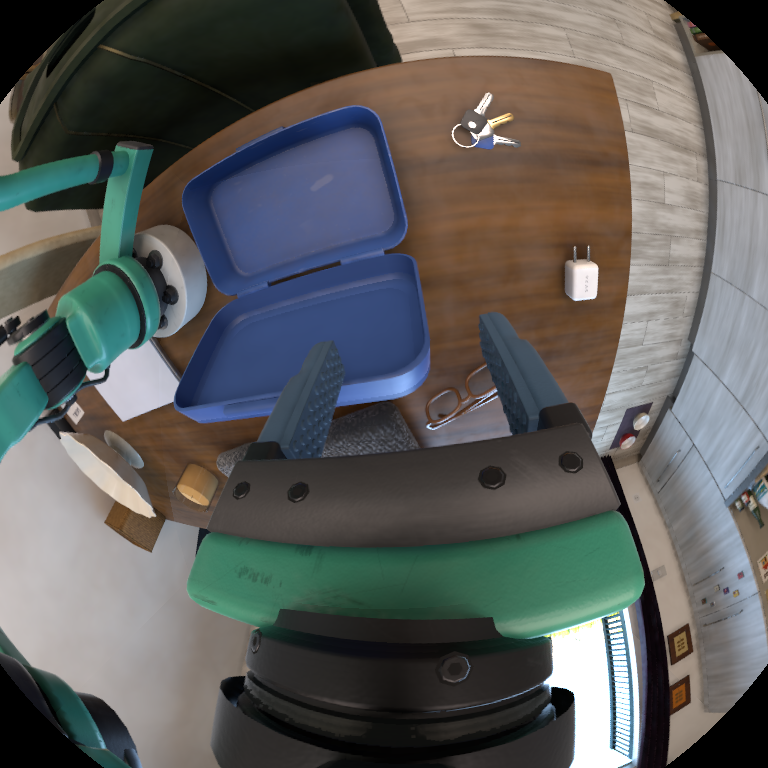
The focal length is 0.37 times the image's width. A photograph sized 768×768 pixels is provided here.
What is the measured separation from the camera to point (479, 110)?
167mm

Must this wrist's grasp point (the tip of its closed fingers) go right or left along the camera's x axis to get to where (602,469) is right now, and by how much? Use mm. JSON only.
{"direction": "right", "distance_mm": 26}

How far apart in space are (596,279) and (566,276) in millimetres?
36

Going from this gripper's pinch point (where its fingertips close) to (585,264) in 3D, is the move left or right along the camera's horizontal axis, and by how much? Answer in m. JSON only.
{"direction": "right", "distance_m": 0.206}

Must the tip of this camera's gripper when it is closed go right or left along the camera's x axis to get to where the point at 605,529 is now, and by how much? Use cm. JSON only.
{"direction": "right", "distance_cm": 2.2}

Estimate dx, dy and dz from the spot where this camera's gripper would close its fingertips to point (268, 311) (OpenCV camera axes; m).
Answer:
(-0.130, -0.058, 0.154)

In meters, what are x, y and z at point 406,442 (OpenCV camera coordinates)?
(0.032, 0.082, 0.396)

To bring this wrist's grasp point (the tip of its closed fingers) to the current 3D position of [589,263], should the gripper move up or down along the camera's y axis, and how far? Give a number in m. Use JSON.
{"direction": "up", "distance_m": 0.114}

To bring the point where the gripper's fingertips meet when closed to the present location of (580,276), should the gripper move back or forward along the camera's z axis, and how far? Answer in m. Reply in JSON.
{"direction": "forward", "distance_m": 0.123}

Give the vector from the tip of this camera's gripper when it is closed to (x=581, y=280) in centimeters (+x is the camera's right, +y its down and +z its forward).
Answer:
(20.4, -9.5, 12.5)

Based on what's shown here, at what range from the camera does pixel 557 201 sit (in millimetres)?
217

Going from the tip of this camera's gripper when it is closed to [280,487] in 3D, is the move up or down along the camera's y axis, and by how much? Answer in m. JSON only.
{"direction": "down", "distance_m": 0.037}

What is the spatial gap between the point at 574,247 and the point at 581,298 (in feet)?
0.191

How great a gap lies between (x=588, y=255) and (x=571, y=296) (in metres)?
0.053

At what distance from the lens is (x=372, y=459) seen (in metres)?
0.053

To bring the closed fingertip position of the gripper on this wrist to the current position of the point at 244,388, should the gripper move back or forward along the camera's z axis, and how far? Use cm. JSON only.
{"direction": "forward", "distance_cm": 9.7}

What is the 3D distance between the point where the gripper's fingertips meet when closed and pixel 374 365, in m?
0.077

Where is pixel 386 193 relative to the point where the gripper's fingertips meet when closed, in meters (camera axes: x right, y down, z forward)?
(-0.008, -0.165, 0.113)

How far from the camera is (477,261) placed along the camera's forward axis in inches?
10.70

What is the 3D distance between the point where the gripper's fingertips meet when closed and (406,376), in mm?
35
